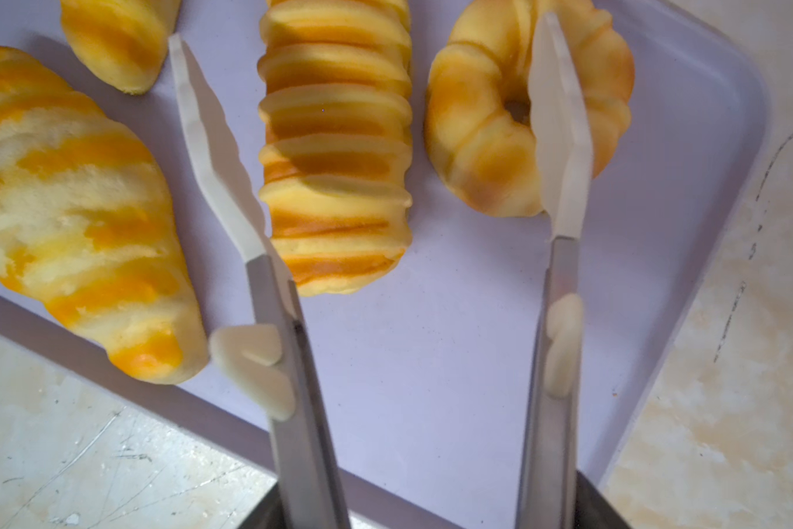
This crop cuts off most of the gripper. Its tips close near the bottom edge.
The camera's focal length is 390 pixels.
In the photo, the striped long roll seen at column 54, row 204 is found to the left of the gripper.
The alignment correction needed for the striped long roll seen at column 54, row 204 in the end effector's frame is 0.15 meters to the left and 0.04 meters up.
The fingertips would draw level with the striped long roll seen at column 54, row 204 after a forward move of 0.09 meters.
